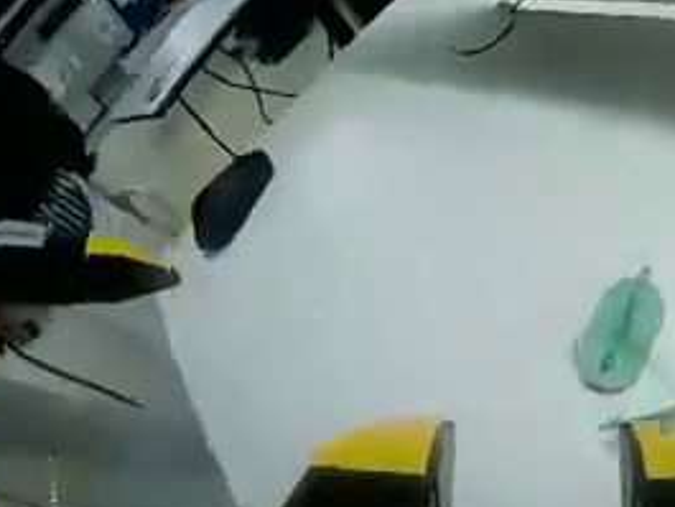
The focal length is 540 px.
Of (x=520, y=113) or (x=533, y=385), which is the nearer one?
(x=533, y=385)

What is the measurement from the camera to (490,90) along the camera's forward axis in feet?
1.088

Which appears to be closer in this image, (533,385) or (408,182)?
(533,385)

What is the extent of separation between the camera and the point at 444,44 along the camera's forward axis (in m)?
0.411

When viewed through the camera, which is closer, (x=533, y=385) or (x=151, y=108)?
(x=533, y=385)

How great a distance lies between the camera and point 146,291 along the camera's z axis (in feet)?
0.806

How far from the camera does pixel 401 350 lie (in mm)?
262

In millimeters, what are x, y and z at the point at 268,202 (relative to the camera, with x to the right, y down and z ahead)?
(-59, -41, 454)

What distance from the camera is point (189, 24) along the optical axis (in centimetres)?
75.5

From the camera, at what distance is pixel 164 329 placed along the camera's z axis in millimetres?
459

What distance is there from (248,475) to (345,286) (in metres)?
0.126

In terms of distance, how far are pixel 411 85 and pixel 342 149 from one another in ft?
0.243

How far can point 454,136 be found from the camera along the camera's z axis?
0.329 m

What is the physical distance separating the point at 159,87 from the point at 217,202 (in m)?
0.226

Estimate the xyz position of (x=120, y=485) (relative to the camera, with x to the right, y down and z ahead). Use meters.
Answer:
(-0.133, 0.130, 0.270)

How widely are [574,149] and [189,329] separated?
32.2cm

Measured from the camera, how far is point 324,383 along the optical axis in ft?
0.938
